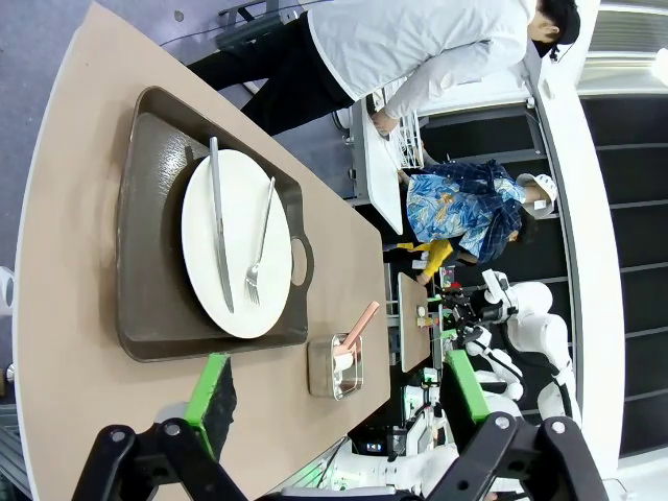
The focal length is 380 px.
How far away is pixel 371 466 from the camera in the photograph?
40.71 inches

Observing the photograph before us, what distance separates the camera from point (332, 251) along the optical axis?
0.867 metres

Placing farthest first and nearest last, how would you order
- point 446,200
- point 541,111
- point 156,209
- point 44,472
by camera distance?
point 541,111 > point 446,200 > point 156,209 > point 44,472

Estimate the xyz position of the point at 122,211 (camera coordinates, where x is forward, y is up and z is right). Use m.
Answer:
(0.322, 0.043, -0.200)

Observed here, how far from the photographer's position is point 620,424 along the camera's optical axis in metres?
3.181

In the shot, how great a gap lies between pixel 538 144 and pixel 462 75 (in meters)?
4.315

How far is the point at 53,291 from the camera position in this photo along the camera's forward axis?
25.5cm

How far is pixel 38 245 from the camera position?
0.244 metres

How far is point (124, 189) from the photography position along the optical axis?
32.5 cm

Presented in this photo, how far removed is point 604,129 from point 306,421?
5025 millimetres

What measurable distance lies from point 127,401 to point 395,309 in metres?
2.196

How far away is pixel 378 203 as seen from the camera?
142.8 cm

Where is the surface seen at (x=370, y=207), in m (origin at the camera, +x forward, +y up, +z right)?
(1.589, 0.206, 0.158)

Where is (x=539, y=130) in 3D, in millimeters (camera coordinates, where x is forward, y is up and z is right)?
(4454, 1703, 2812)

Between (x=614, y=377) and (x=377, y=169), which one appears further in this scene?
(x=614, y=377)

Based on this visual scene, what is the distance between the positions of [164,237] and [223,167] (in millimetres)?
137

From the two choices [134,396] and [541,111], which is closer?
[134,396]

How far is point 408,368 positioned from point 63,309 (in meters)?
2.112

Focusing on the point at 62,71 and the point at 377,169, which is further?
the point at 377,169

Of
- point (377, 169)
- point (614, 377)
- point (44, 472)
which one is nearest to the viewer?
point (44, 472)

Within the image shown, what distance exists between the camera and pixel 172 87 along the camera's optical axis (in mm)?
412

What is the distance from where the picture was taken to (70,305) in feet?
0.885

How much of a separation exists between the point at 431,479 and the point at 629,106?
16.938 feet
